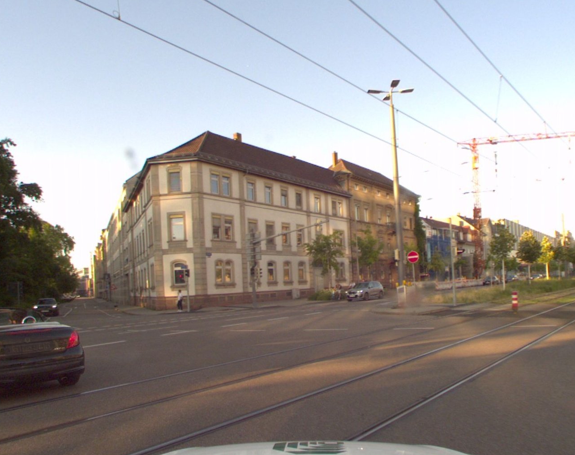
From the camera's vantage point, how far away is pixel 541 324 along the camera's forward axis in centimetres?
1196

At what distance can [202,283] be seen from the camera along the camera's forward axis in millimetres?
35065

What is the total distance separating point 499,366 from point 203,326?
13898 mm

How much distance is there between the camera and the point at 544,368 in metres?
6.42

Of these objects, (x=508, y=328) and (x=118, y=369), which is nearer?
(x=118, y=369)

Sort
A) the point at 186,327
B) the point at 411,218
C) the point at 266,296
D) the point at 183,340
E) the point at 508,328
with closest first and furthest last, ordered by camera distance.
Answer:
1. the point at 508,328
2. the point at 183,340
3. the point at 186,327
4. the point at 266,296
5. the point at 411,218

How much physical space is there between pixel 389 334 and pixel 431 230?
207ft

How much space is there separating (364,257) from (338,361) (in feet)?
137

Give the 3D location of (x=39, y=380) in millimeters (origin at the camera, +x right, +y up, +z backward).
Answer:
(-3542, -2159, -6123)

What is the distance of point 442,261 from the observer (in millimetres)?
65558

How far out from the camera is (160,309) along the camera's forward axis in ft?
116

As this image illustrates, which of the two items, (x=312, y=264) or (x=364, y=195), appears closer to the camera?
(x=312, y=264)

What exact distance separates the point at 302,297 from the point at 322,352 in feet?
119

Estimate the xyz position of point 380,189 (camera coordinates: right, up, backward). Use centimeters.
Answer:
(1306, 515, -6134)

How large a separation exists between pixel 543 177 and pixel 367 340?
45.4 feet

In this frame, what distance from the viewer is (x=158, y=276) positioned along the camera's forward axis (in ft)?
117

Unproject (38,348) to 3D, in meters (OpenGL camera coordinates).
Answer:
(-3.56, -1.73, -6.20)

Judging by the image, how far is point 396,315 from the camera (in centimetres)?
1761

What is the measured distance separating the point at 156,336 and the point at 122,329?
19.1 feet

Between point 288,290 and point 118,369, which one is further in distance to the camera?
point 288,290

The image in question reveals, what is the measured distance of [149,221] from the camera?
38.9 m

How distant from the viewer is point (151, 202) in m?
37.1

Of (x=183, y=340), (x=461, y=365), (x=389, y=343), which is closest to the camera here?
(x=461, y=365)
